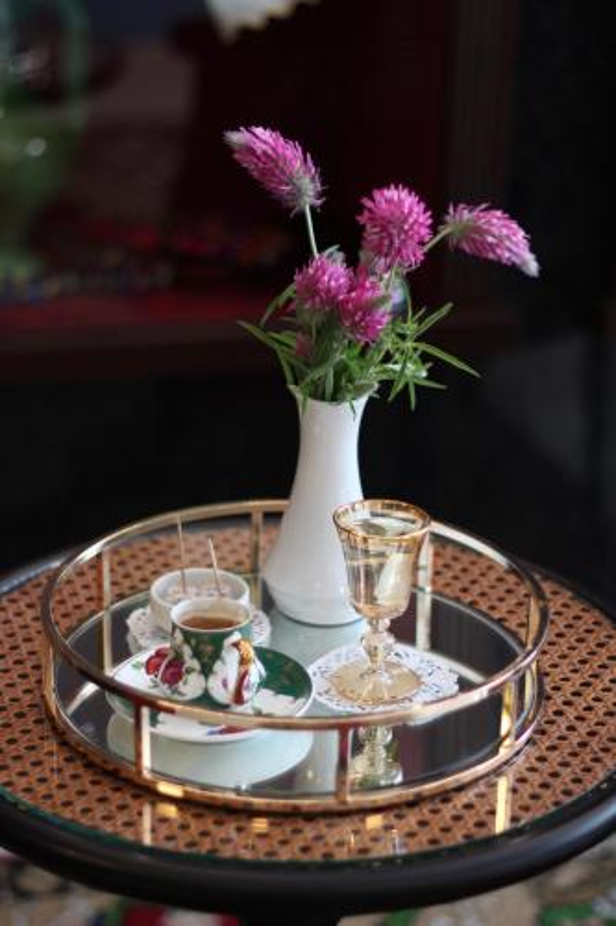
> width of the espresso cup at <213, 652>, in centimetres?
Around 5.3 cm.
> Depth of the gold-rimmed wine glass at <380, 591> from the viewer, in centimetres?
Around 137.3 cm.
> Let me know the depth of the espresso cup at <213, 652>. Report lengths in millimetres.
Around 1335 mm.
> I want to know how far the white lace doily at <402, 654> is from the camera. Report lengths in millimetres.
Around 1456 mm.
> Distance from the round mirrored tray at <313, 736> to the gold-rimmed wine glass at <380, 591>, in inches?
Around 3.7 in.
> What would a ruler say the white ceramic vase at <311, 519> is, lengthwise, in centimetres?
Around 13.8 cm.
